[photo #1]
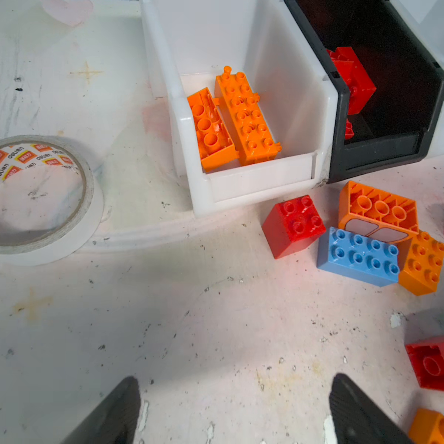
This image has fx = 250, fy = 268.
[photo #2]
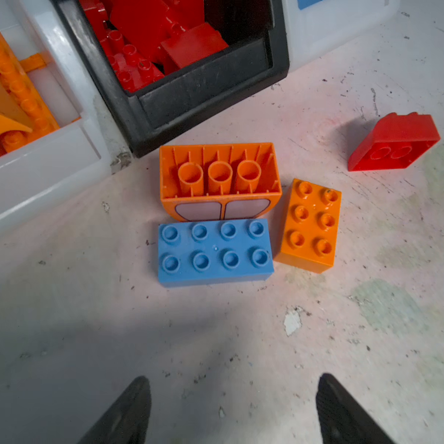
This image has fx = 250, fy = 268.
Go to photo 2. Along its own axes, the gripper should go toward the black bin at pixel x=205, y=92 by 17 millimetres left and 93 millimetres up.
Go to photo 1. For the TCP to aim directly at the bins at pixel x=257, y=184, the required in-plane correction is 18 millimetres right and 34 millimetres up.
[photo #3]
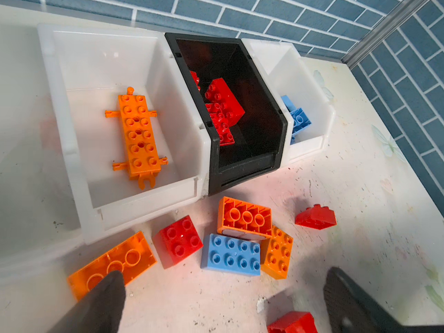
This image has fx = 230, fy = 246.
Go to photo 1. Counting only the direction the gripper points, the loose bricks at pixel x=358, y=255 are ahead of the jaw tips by 117 millimetres.
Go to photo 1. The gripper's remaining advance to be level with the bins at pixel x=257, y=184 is 133 millimetres.
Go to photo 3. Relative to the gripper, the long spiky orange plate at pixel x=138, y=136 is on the left.
